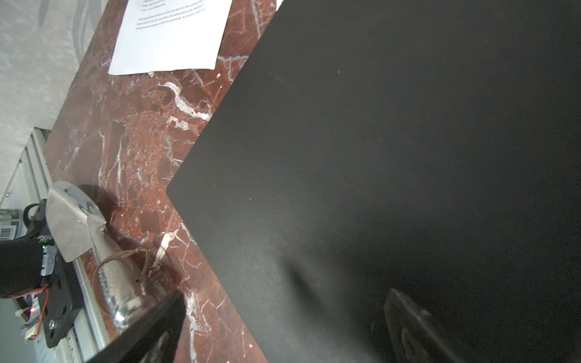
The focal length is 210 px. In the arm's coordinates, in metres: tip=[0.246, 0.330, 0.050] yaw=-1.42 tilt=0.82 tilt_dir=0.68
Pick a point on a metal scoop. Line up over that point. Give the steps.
Metal scoop: at (94, 245)
Spot straight below the gripper: (308, 282)
Offset right in the picture ~ -0.228 m
Offset up in the picture ~ 0.017 m
Picture right, in the arm's axes = (cos(yaw), sin(yaw)) = (cos(-1.42), sin(-1.42)) = (0.150, -0.989)
Picture up, in the arm's axes = (-sin(yaw), cos(yaw)) = (0.989, 0.150)
Move = offset right * picture right + offset up * picture up = -0.228 * (0.150, -0.989) + 0.017 * (0.989, 0.150) = (-0.017, 0.228) m
Target = tip + move = (0.246, 0.330) + (-0.017, 0.228) = (0.229, 0.558) m
Distance to move = sqrt((-0.017)**2 + 0.228**2) = 0.229 m
Already lined up (within 0.02 m)? 0.229 >= 0.02, so no
